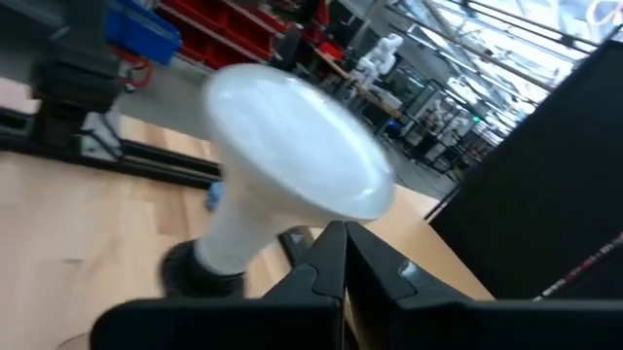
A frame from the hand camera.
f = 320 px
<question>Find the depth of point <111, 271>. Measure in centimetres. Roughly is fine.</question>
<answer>36 centimetres</answer>
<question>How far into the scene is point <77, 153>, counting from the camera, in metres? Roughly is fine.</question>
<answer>0.45 metres</answer>
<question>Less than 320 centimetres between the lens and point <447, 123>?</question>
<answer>no</answer>
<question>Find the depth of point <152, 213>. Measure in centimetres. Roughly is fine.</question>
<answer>47 centimetres</answer>
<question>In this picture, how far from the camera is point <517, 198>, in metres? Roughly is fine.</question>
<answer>1.09 metres</answer>
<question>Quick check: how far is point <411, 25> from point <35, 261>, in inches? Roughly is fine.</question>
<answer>234 inches</answer>
